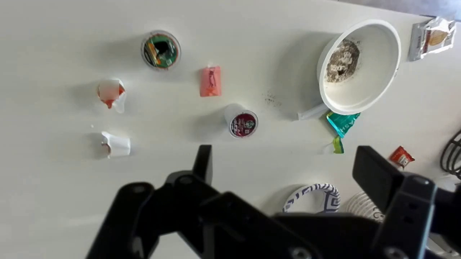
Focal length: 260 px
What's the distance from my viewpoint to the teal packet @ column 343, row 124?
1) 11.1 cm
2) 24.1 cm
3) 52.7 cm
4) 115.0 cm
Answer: 3
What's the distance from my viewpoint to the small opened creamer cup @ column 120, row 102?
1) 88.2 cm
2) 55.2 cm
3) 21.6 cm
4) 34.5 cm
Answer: 4
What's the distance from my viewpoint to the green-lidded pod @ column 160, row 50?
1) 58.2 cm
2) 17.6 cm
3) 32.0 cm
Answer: 3
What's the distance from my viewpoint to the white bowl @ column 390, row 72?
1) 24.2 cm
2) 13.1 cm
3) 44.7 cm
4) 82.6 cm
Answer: 3
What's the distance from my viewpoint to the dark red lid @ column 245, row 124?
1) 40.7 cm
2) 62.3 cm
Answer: 1
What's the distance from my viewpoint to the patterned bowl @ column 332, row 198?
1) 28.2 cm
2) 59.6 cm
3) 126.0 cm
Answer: 2
